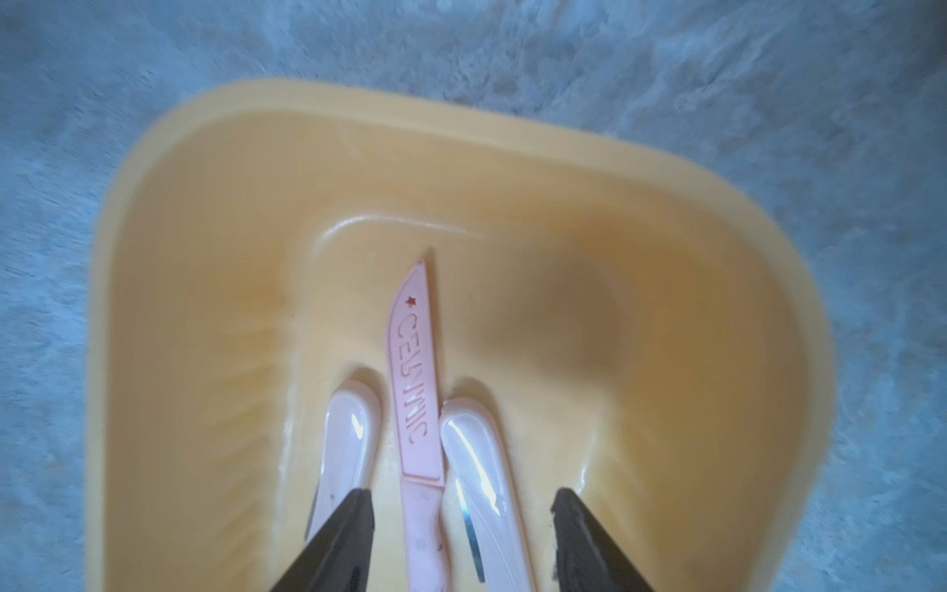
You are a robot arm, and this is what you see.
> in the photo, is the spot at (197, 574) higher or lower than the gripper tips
The spot at (197, 574) is lower in the photo.
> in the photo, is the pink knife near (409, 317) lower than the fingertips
No.
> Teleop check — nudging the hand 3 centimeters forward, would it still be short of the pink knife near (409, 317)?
yes
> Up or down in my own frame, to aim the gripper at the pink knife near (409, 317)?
Move up.
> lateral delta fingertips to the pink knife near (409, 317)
It's 0.8 inches left.
